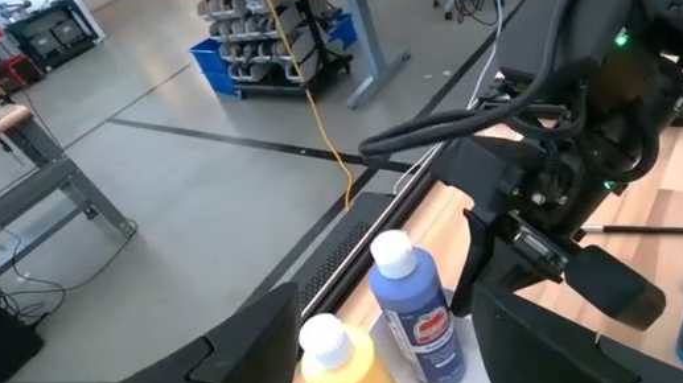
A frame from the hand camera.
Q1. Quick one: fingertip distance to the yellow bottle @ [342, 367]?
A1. 6.6 in

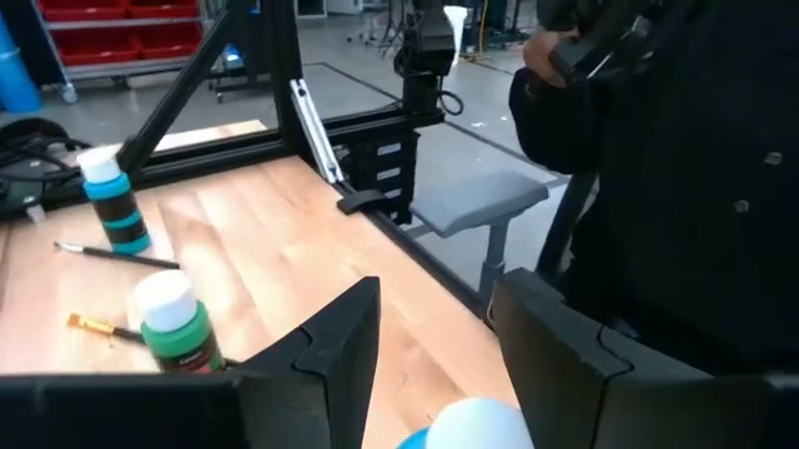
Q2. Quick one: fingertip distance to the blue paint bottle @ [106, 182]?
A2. 14.8 in

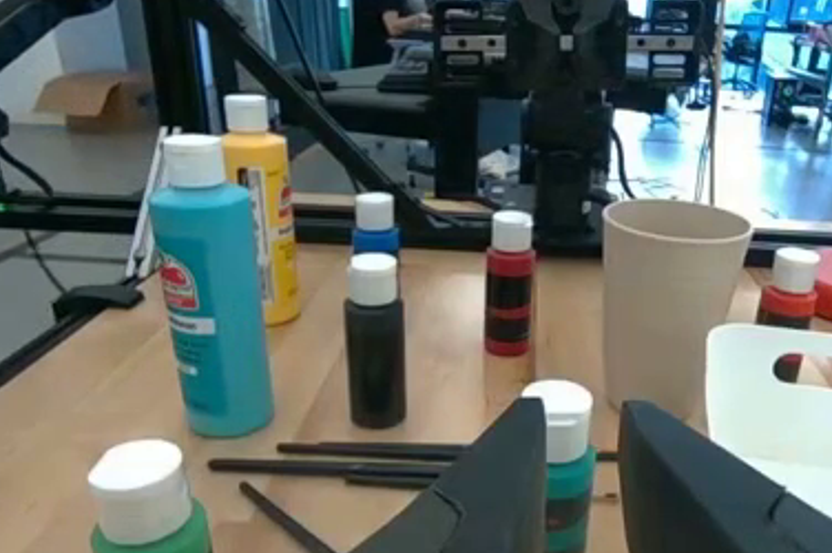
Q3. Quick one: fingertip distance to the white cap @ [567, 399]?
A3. 6.4 in

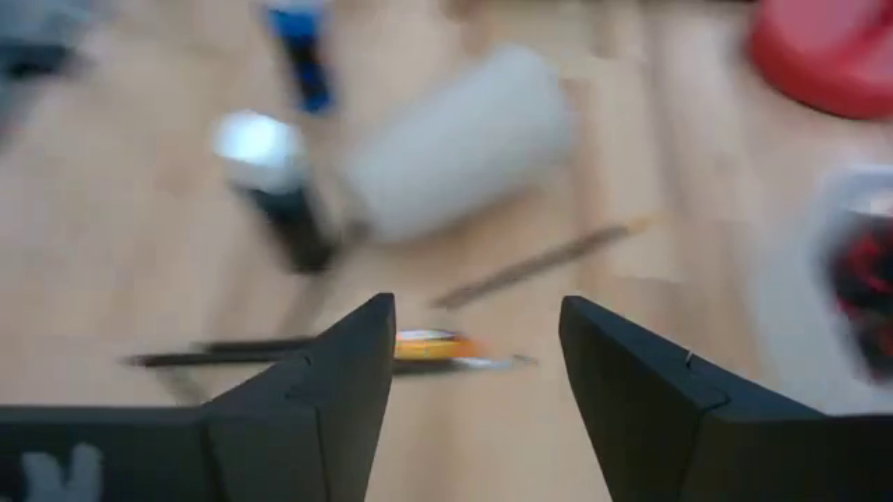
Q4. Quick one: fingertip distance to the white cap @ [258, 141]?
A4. 5.3 in

